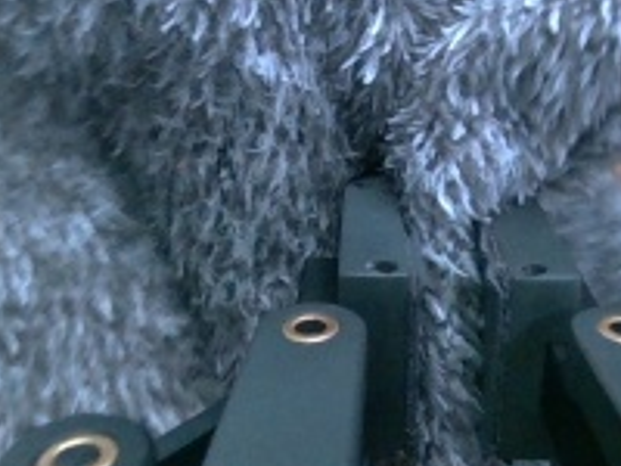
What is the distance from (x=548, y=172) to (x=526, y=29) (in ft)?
0.07

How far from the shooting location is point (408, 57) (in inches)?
4.03

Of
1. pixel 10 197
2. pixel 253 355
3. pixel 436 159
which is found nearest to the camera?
pixel 253 355

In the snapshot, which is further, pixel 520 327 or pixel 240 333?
pixel 240 333

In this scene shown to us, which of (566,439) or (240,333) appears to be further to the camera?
(240,333)

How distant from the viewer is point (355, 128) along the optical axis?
0.358 ft

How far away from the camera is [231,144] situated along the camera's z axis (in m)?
0.11

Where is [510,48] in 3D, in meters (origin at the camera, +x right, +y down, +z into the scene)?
(0.029, -0.027, 0.096)

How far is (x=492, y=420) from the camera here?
0.09 metres

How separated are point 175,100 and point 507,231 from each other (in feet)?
0.19

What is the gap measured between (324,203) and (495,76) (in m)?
0.03

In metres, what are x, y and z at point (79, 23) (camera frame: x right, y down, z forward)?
(-0.038, -0.035, 0.118)

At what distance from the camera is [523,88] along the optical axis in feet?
0.32

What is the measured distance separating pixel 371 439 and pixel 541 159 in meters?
0.05

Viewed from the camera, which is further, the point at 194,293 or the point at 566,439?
the point at 194,293

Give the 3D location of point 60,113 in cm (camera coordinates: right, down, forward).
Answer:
(-4.4, -2.1, 12.6)

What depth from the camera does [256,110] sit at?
0.355 ft

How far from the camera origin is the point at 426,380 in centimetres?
9.0

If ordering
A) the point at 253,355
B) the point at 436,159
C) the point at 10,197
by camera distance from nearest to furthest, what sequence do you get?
the point at 253,355 < the point at 436,159 < the point at 10,197

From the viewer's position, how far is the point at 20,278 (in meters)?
0.11

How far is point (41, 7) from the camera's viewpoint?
119 mm

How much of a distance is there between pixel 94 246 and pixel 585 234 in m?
0.08
